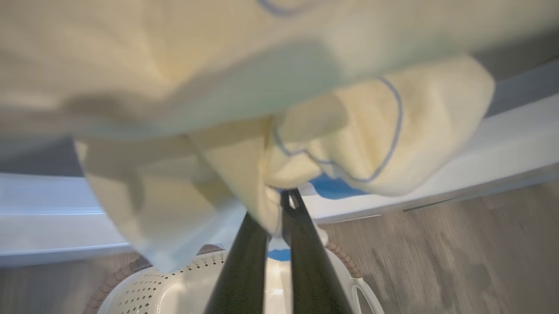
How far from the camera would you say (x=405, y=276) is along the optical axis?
1.411 feet

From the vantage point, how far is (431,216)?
0.515 metres

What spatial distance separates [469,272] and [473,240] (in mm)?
86

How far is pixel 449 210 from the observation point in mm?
540

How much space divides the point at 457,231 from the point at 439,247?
8.4 cm

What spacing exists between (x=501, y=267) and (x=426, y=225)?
25.3 cm

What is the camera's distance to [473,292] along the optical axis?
1.516ft

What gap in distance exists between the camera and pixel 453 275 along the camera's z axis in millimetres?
466

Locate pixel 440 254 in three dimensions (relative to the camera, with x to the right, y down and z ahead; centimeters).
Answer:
(37.3, 24.0, 47.9)

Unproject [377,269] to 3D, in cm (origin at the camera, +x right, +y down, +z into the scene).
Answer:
(19.6, 23.6, 42.0)

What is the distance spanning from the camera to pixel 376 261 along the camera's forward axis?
0.425m

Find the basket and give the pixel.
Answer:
(175, 279)

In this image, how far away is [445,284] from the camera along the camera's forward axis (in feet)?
1.476

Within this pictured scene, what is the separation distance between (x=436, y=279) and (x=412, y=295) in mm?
81

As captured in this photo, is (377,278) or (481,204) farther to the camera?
(481,204)

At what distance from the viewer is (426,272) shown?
0.449 metres
